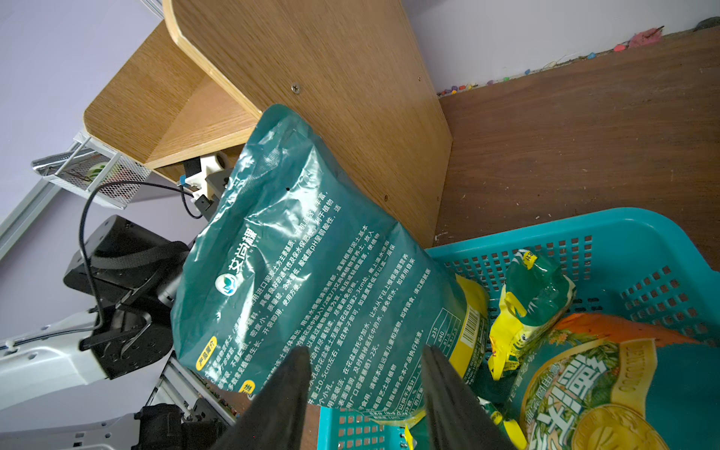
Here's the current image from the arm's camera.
### how much further does the gripper need to advance to be level with the teal basket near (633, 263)
[A] 8.0cm [B] 13.9cm
B

### my fingertips and the big teal bag near (306, 269), less than 8cm apart?
[A] Yes [B] No
B

### What side-to-side motion aligns the claw with the teal basket?
[A] left: 26.1cm [B] right: 26.1cm
B

